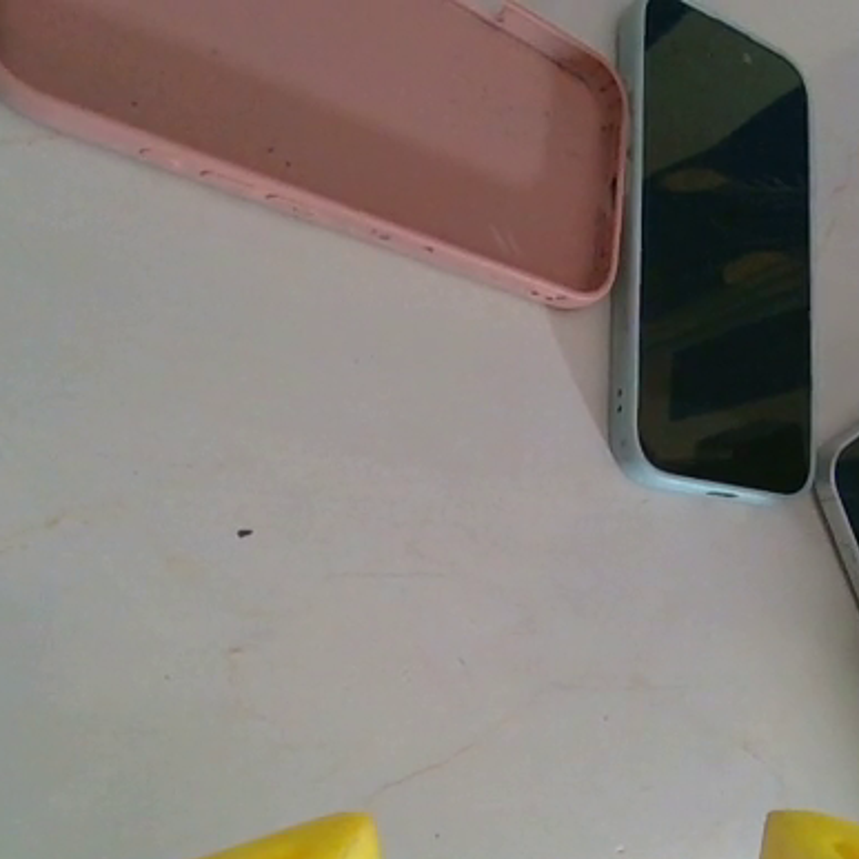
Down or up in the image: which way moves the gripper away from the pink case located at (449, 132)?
down

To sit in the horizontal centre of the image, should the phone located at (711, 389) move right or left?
left

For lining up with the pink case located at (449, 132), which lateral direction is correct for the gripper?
left

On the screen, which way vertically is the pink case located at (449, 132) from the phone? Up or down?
up

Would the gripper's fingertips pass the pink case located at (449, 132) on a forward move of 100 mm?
no

